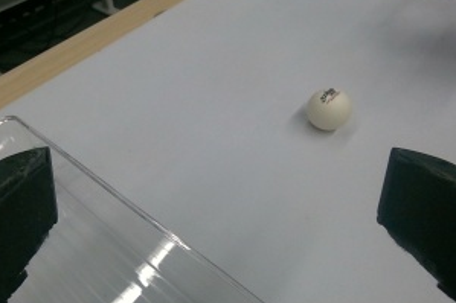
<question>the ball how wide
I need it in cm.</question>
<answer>4.2 centimetres</answer>
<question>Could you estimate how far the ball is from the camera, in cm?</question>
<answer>30.1 centimetres</answer>
